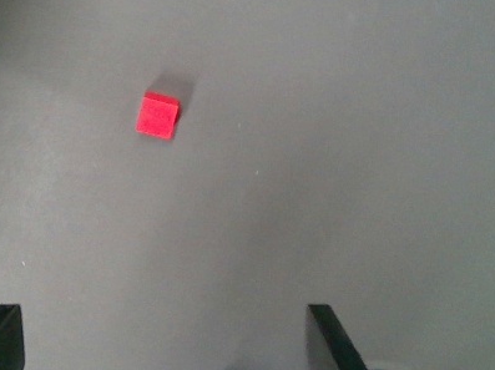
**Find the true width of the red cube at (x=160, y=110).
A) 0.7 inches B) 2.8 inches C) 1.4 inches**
C

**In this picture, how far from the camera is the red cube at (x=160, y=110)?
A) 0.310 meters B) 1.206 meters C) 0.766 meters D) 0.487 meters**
D

